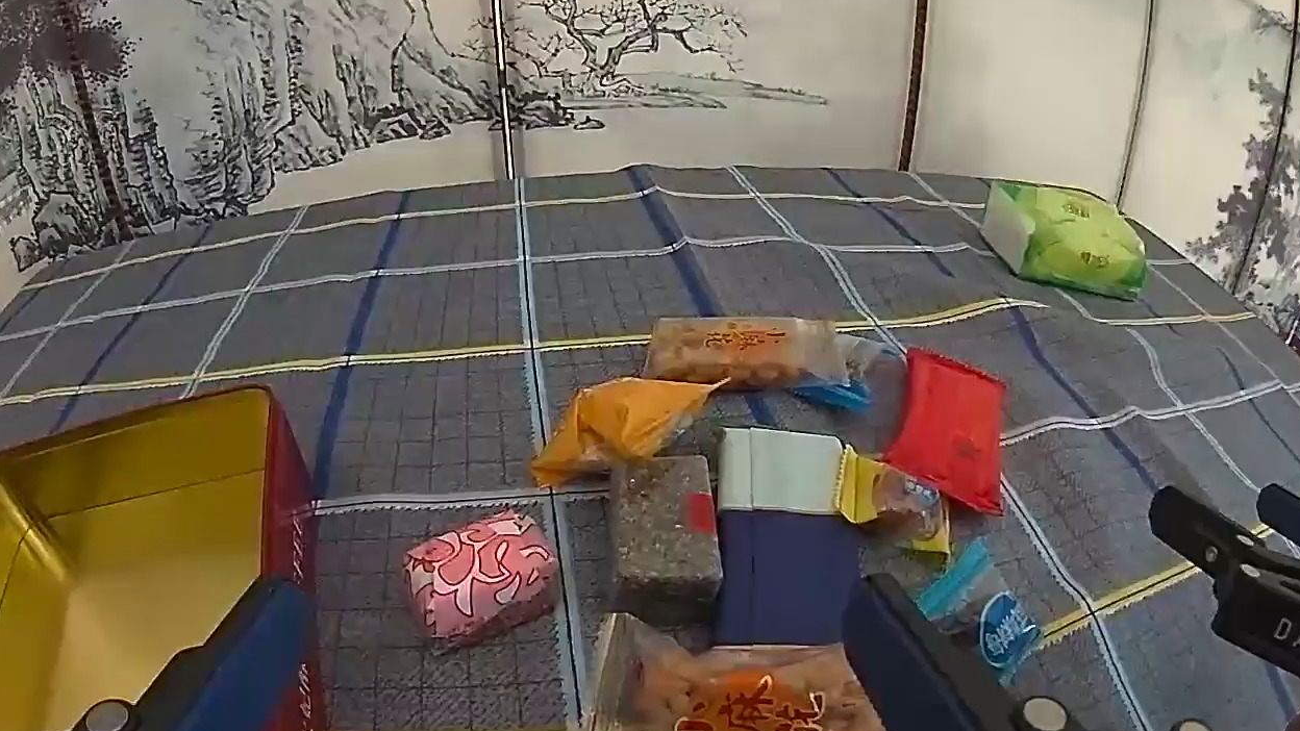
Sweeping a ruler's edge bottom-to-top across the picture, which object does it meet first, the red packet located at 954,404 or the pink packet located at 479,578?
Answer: the pink packet
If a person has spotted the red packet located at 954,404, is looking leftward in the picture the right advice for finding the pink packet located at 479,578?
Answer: yes
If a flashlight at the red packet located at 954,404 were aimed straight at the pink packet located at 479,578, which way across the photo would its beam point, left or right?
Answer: left
